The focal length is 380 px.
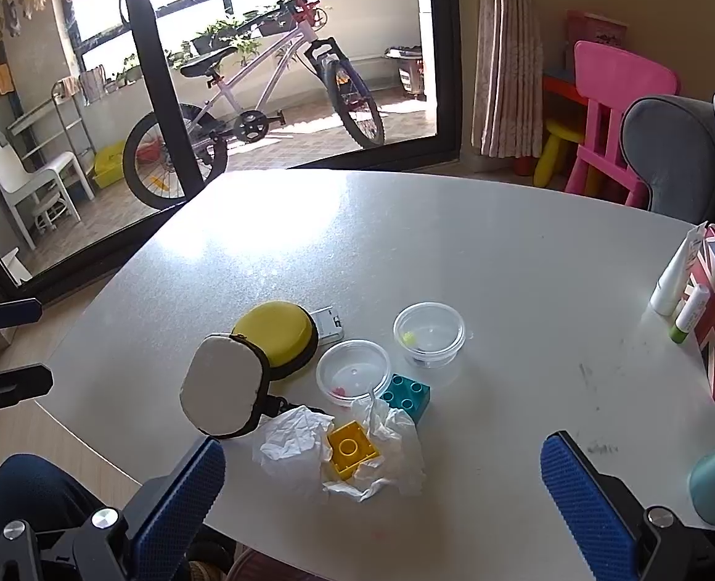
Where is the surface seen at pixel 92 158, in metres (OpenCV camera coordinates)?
(-2.091, -1.097, 2.337)

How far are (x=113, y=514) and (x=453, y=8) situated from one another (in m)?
1.65

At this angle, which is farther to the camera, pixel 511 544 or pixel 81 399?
pixel 81 399

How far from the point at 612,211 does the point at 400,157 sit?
1198 millimetres

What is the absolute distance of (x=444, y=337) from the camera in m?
0.31

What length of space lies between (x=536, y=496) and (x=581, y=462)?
0.18m

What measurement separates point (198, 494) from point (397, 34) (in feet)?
9.29

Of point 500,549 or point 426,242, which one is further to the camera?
point 426,242

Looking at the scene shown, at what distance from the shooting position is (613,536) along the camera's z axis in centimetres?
5.5

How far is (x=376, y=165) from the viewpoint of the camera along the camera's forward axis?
154.4 cm

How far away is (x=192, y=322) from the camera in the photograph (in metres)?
0.40

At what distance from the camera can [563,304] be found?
1.114 ft

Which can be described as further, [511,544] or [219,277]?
[219,277]

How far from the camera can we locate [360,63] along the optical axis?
2415 mm

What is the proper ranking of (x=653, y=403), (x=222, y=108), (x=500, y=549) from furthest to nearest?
(x=222, y=108) > (x=653, y=403) > (x=500, y=549)

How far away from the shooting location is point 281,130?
2.27 metres

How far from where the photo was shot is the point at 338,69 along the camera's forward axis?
1508mm

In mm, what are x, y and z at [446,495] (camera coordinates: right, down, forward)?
(60, 140, 228)

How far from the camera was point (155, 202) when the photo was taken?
152.7 centimetres

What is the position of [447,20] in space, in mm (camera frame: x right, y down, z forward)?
(328, -1076, 1188)

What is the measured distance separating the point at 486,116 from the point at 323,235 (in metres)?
1.12

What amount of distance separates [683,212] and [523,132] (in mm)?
897

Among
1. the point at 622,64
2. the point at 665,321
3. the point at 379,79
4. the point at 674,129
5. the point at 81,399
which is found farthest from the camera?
the point at 379,79
